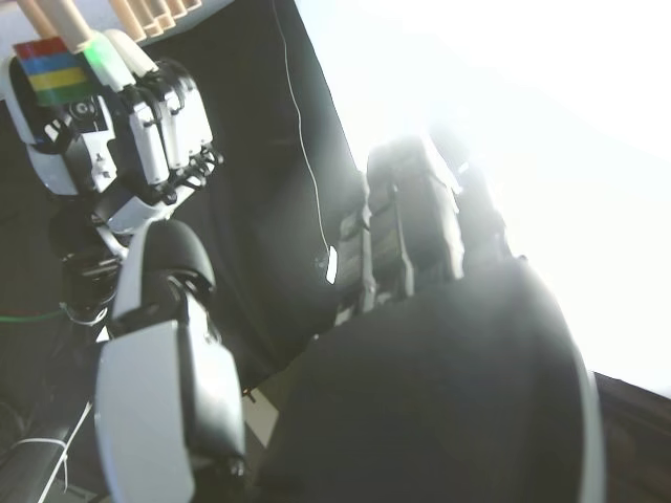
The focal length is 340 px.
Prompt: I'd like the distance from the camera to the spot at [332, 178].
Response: Maybe 0.849 m.

